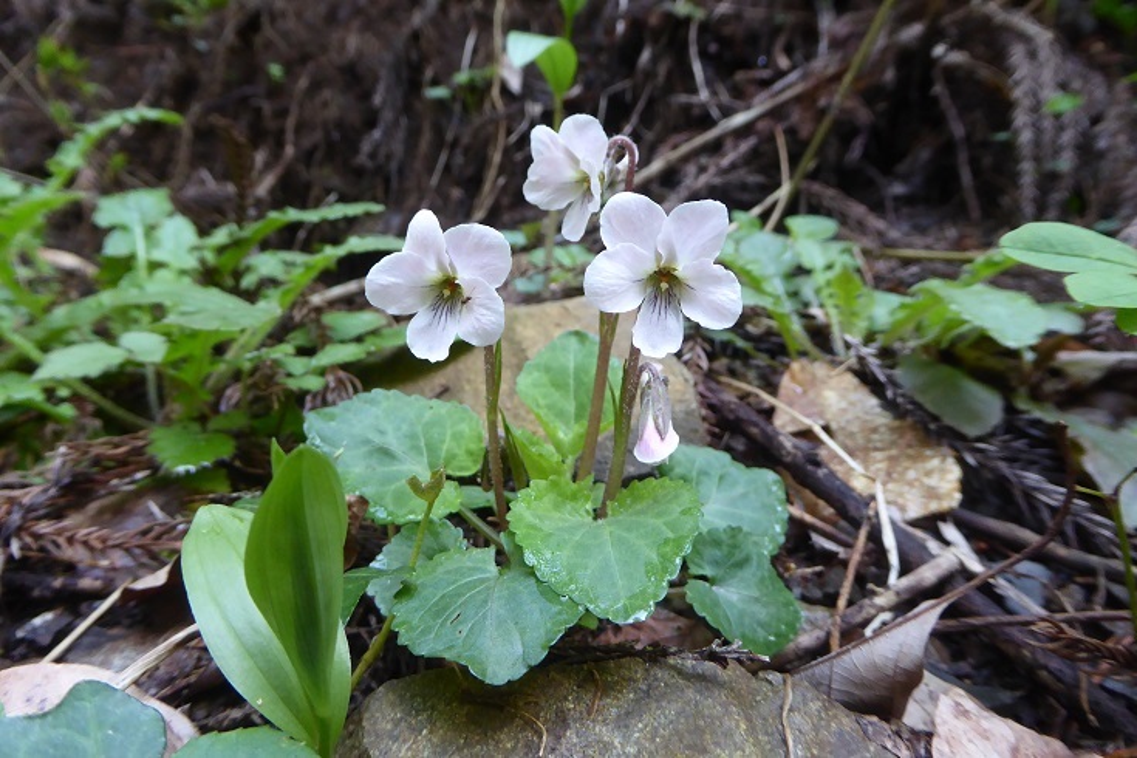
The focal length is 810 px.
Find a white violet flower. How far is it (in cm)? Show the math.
Location: (664, 269)
Opposite edges: (613, 197), (709, 328)
Apparent size = sqrt((709 - 613)^2 + (328 - 197)^2) = 162 px
Real size: about 1.9 cm
Distance from the camera = focal length * real size / apparent size = 810 * 1.9 / 162 = 9.5 cm
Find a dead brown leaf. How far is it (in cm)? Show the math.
Location: (877, 667)
Opposite edges: (828, 695), (945, 607)
Apparent size = sqrt((945 - 828)^2 + (695 - 607)^2) = 146 px
Real size: about 1.9 cm
Distance from the camera = focal length * real size / apparent size = 810 * 1.9 / 146 = 10.5 cm
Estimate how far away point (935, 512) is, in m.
0.133
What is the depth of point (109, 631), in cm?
11.3
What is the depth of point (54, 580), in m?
0.119
